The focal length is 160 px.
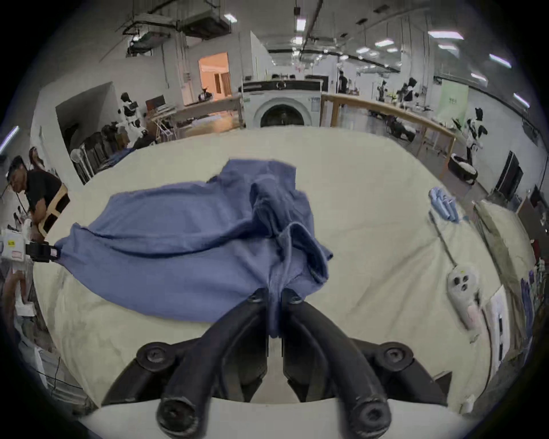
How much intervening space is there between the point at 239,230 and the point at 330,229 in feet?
0.514

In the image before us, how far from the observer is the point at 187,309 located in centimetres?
14.9

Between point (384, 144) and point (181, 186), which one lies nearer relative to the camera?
point (181, 186)

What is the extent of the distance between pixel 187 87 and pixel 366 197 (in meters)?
6.742

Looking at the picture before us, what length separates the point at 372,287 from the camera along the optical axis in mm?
194

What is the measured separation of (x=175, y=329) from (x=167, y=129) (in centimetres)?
513.8

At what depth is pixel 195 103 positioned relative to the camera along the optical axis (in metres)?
1.111

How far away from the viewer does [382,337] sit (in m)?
0.142

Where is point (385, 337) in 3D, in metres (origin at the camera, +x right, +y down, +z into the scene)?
(0.143, 0.152, 0.141)

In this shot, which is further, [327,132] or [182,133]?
[182,133]

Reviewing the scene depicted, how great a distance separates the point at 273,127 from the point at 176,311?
34.54 inches

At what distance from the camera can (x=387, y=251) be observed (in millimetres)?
232

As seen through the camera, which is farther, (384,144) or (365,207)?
(384,144)

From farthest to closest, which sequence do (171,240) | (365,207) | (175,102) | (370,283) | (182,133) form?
(175,102) > (182,133) > (365,207) > (171,240) > (370,283)

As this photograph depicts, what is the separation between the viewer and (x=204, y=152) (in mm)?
575

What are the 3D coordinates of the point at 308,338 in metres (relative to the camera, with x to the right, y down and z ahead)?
(0.018, 0.064, 0.071)

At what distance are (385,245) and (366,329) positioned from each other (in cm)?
15.0

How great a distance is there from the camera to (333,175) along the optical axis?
402 mm

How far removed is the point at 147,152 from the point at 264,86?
0.920m

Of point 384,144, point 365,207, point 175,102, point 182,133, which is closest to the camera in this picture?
point 365,207

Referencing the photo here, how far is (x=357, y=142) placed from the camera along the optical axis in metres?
0.610

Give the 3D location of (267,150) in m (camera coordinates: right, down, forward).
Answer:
(-0.024, -0.240, 0.533)

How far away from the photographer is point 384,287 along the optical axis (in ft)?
0.622
